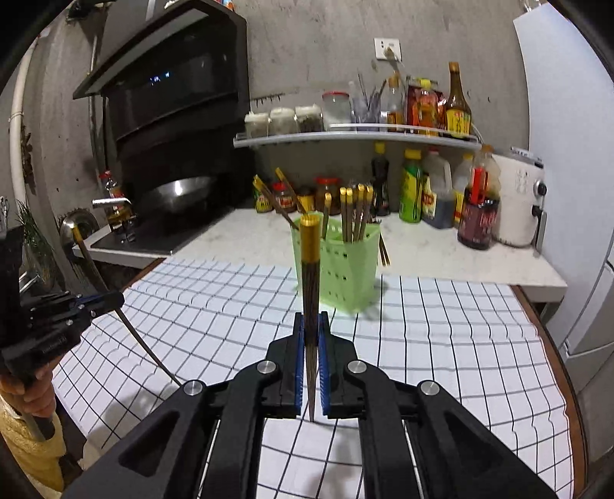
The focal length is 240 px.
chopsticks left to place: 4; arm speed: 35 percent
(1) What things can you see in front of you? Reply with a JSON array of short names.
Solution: ["green basket", "chopsticks", "table with a checked cover", "wok", "shelf", "jars", "bottles", "white cooker", "range hood", "another gripper"]
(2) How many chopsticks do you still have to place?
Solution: I still have 4 chopsticks to place.
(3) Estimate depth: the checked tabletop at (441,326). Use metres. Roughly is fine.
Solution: Measured from the camera, the checked tabletop at (441,326) is 0.34m away.
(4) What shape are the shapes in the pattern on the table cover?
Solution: They are squares, formed by a grid of dark lines on white.
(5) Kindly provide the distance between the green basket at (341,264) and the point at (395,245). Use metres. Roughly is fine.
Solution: The point at (395,245) lies at a distance from the green basket at (341,264) of about 0.31m.
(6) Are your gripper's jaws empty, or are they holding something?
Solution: They are holding dark chopsticks with gold-coloured ends.
